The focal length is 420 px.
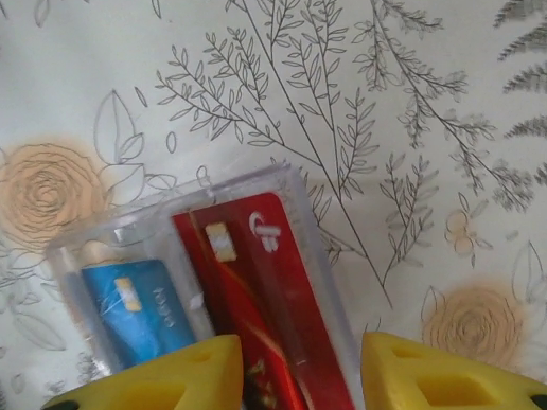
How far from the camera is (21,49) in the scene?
0.474 ft

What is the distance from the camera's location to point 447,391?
0.232ft

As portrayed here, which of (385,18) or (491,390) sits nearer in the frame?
(491,390)

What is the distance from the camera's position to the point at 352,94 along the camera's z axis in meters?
0.15

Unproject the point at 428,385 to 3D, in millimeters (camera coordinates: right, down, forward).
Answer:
(27, 31, 70)

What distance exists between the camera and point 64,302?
6.12 inches

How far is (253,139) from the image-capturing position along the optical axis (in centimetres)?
15.3

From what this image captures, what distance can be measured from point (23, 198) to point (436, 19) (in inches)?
6.52

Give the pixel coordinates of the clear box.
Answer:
[169,210]

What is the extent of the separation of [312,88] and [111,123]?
73 mm

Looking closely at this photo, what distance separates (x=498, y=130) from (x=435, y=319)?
8.1 centimetres

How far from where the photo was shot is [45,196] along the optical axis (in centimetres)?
15.1

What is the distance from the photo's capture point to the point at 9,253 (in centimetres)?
15.2

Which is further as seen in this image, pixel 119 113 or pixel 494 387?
pixel 119 113

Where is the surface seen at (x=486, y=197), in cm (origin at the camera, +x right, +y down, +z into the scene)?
(8.6, -0.3, 16.3)

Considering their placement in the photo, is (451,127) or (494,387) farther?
(451,127)

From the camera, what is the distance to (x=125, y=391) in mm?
70

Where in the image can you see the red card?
[258,297]
